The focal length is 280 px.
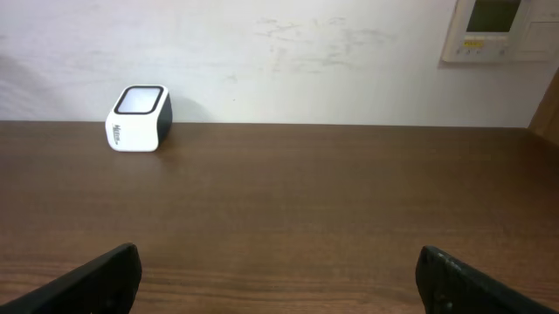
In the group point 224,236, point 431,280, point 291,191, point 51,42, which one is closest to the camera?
point 431,280

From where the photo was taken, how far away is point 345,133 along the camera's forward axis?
0.60m

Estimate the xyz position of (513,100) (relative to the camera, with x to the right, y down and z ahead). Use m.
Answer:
(0.517, -0.121, 0.614)

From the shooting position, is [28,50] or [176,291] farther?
[28,50]

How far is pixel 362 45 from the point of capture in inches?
21.91

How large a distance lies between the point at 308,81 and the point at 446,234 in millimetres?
380

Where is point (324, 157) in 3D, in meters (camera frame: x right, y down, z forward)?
(0.085, 0.003, 0.506)

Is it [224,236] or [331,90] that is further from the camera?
[331,90]

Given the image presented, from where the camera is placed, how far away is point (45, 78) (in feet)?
1.93

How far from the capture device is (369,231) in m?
0.35

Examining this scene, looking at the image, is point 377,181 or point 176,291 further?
point 377,181

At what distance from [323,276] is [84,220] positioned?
0.30 meters

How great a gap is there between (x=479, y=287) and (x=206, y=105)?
0.60 metres

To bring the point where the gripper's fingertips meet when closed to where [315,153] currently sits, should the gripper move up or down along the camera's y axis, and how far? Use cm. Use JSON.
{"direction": "up", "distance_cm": 3.8}

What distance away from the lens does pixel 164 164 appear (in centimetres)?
47.5

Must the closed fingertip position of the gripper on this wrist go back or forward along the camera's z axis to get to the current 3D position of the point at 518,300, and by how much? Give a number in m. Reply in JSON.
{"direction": "back", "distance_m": 0.034}

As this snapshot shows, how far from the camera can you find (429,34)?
0.55 m

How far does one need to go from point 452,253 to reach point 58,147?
650mm

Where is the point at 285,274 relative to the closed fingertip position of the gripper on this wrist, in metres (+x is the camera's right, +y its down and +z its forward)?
(0.009, 0.086, 0.194)

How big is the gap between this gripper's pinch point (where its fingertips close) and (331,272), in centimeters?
22.3

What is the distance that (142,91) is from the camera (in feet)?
1.78

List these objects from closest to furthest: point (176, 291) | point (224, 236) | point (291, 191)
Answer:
1. point (176, 291)
2. point (224, 236)
3. point (291, 191)

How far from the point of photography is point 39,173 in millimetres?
445

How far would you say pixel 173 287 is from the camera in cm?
27.4

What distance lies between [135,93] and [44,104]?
25.4 centimetres

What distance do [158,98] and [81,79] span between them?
0.677ft

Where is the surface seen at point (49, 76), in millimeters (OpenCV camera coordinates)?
(-475, -166, 585)
